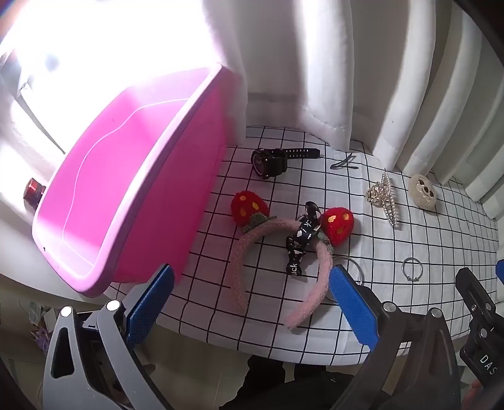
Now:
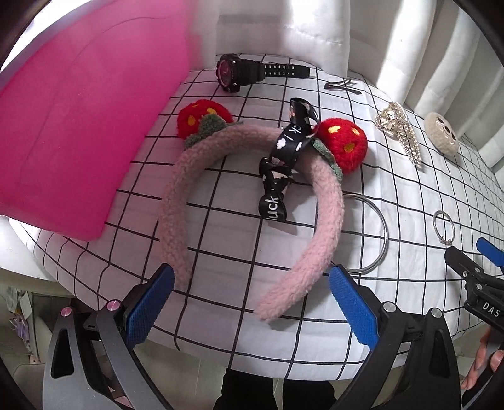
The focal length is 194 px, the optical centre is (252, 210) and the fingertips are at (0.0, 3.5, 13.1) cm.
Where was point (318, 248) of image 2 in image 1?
[317, 291]
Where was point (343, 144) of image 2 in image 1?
[336, 229]
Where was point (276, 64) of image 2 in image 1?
[294, 149]
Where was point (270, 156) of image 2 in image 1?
[293, 239]
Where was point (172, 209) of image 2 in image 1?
[238, 271]
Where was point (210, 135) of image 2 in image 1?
[257, 226]
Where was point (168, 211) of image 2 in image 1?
[235, 272]
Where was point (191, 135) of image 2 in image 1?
[245, 226]
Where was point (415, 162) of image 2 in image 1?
[393, 224]
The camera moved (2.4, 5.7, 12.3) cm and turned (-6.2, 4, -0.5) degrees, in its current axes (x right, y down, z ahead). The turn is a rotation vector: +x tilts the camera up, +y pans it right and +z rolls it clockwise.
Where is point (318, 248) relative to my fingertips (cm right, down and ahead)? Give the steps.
In image 1: (317, 291)
Lens distortion: too large to triangulate
Estimated depth ≈ 12.9 cm
Right of the camera ≈ 4.6 cm
Down from the camera ≈ 2.7 cm
Offset = (right, down, depth) - fingertips = (4.6, 2.7, 12.9) - (0.0, 3.5, 13.1) = (4.6, -0.8, -0.2) cm
Would the fingertips close on that exact spot? maybe
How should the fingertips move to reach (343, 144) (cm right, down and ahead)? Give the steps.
In image 1: (336, 229)
Lens distortion: too large to triangulate
Estimated depth ≈ 14.8 cm
Right of the camera ≈ 7.8 cm
Down from the camera ≈ -5.7 cm
Offset = (right, down, depth) - fingertips = (7.8, -5.7, 14.8) - (0.0, 3.5, 13.1) = (7.8, -9.2, 1.7) cm
Would the fingertips close on that exact spot? no
